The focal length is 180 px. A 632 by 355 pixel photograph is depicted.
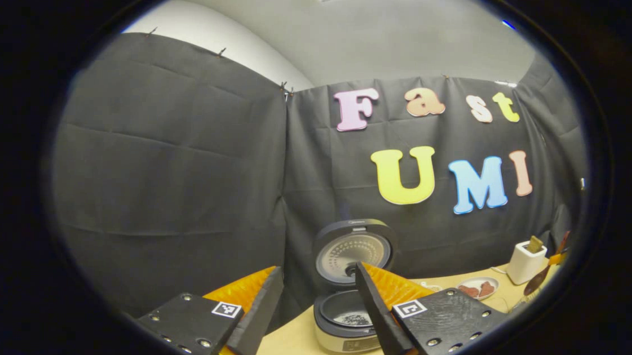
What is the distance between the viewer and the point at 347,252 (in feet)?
1.545

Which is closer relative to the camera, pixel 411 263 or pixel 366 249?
pixel 366 249

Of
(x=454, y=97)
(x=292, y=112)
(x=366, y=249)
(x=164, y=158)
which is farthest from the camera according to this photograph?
(x=292, y=112)

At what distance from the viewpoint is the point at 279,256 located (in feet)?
3.143

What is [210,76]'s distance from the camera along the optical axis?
2.398 ft

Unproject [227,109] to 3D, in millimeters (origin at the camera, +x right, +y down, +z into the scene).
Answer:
(-492, -423, 844)

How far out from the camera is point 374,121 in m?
1.019

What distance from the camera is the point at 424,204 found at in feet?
2.580

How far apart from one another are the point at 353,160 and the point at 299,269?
82.6cm

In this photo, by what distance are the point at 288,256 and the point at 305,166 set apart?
64.5 cm

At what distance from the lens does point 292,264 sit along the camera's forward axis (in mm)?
1003

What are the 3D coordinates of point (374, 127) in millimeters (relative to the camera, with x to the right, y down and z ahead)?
(350, -342, 1010)

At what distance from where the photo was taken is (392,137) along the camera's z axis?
3.110ft

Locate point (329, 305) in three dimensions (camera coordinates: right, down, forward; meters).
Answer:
(0.036, 0.417, 0.393)

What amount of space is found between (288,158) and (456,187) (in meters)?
1.028

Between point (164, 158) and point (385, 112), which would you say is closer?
point (164, 158)

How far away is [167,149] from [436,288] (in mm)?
1318

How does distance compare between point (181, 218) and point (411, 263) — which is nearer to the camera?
point (181, 218)

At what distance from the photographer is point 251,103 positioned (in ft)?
3.307

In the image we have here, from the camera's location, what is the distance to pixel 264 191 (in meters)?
0.997

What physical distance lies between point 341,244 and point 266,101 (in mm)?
1138

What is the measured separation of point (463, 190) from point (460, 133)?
1.219 ft

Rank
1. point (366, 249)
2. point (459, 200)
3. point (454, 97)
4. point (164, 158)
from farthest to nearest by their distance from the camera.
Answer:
point (454, 97), point (459, 200), point (164, 158), point (366, 249)
